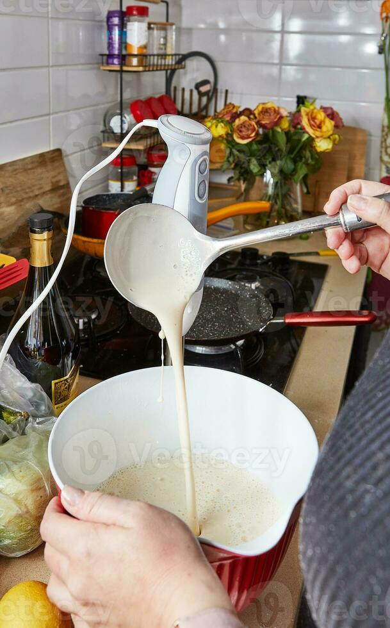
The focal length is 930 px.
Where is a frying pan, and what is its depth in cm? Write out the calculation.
Position in the image: (245, 315)
Opposite edges: (130, 311), (376, 317)
Size in the image = sqrt((376 - 130)^2 + (317 - 311)^2) = 246 px
Actual size ≈ 39.5 cm
Depth = focal length * actual size / size in the image = 930 * 39.5 / 246 = 149.3 cm
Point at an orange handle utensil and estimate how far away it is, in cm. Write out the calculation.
Position in the image: (237, 210)
Opposite edges: (207, 218), (269, 203)
Size in the image = sqrt((269 - 207)^2 + (218 - 203)^2) = 64 px
Actual size ≈ 12.0 cm
Depth = focal length * actual size / size in the image = 930 * 12.0 / 64 = 174.4 cm
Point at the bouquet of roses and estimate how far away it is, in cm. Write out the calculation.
Position in the image: (275, 144)
Opposite edges: (214, 138), (337, 141)
Size in the image = sqrt((337 - 214)^2 + (141 - 138)^2) = 123 px
Actual size ≈ 25.8 cm
Depth = focal length * actual size / size in the image = 930 * 25.8 / 123 = 195.1 cm
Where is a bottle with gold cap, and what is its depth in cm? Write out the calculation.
Position in the image: (46, 325)
Opposite edges: (34, 214), (57, 414)
Size in the image = sqrt((57 - 34)^2 + (414 - 214)^2) = 201 px
Actual size ≈ 26.8 cm
Depth = focal length * actual size / size in the image = 930 * 26.8 / 201 = 124.0 cm
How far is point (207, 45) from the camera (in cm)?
229.2
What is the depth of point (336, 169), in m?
2.18
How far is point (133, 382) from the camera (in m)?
1.18
